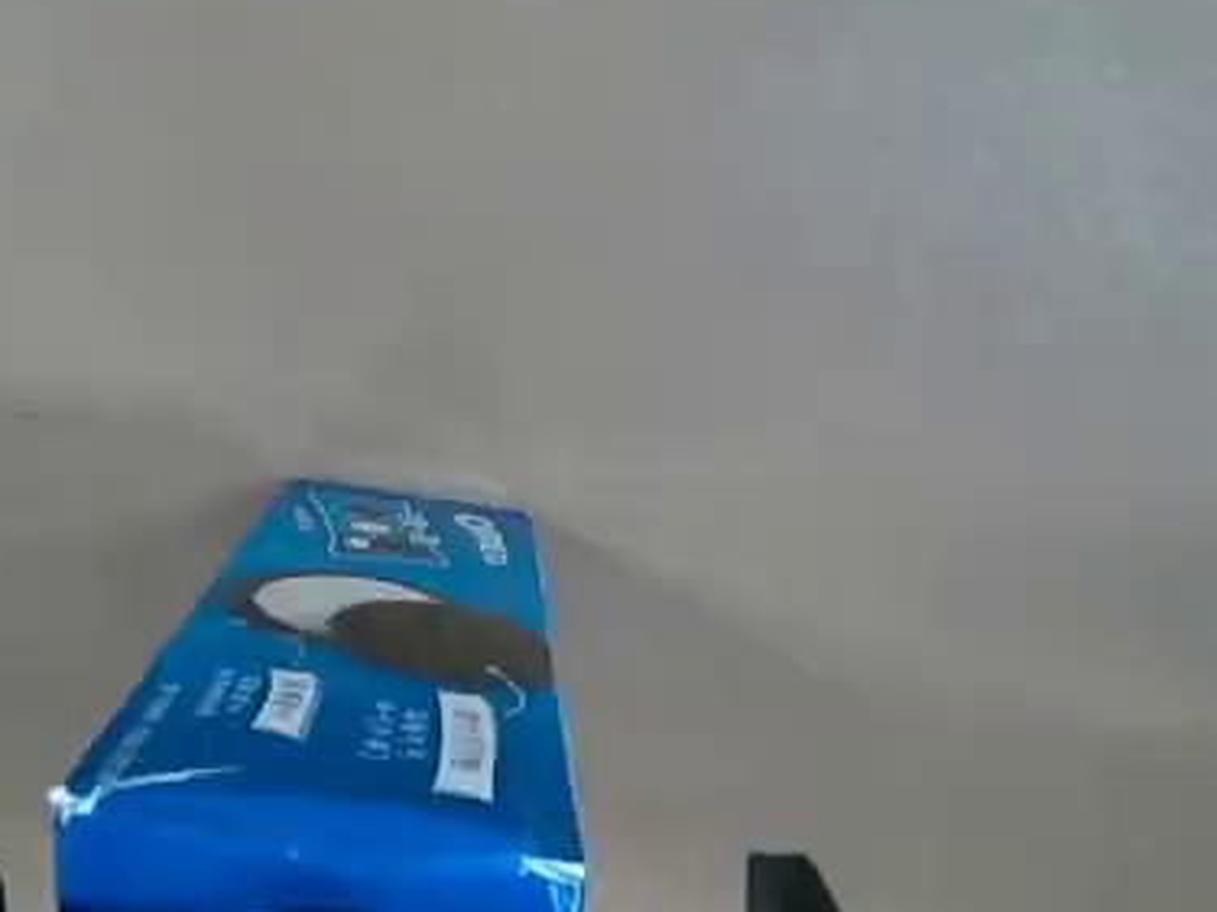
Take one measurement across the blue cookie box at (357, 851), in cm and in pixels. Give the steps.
Physical size: about 5.9 cm
Edge pixels: (54, 833), (585, 865)
Size in pixels = sqrt((585 - 54)^2 + (865 - 833)^2) = 532 px
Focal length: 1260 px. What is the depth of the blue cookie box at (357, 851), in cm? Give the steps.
Distance from the camera = focal length * physical size / size in pixels = 1260 * 5.9 / 532 = 14.0 cm
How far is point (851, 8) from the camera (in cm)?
29.3
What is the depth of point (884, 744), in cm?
31.5
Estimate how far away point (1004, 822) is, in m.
0.317
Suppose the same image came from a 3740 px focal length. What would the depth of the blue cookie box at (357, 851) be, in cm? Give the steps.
Distance from the camera = focal length * physical size / size in pixels = 3740 * 5.9 / 532 = 41.5 cm
